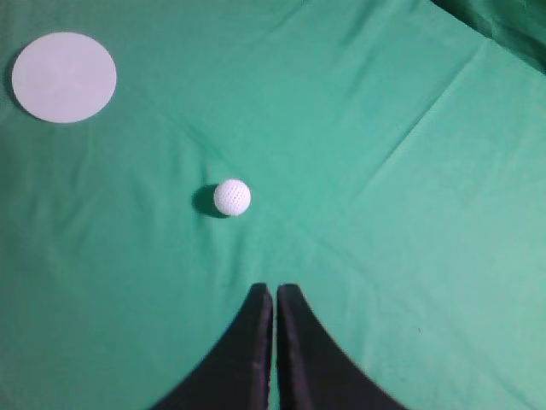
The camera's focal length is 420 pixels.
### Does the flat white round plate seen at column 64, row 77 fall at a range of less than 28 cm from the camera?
No

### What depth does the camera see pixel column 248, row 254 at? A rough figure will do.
46 cm

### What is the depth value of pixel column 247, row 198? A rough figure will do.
46 cm

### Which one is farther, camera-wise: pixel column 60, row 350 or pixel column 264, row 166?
Pixel column 264, row 166

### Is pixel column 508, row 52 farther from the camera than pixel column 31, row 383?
Yes

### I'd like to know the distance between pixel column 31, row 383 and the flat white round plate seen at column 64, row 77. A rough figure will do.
35 cm

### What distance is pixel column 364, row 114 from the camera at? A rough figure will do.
53 cm

